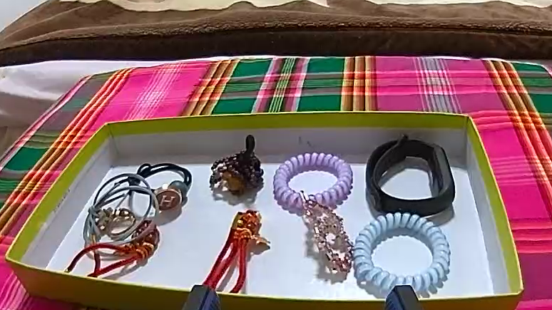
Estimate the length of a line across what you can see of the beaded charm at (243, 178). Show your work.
Physical size ≈ 3.0 cm
Endpoints: (227, 157), (254, 192)
Apparent size = √((254 - 227)² + (192 - 157)²) = 44 px
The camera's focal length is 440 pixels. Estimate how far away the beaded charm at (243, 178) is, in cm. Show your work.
Distance = focal length × physical size / apparent size = 440 × 3.0 / 44 = 30.0 cm
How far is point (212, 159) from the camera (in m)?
0.321
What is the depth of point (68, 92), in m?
0.462
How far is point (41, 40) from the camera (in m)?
0.638
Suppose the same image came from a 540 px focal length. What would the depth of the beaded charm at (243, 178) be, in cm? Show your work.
Distance = focal length × physical size / apparent size = 540 × 3.0 / 44 = 36.8 cm
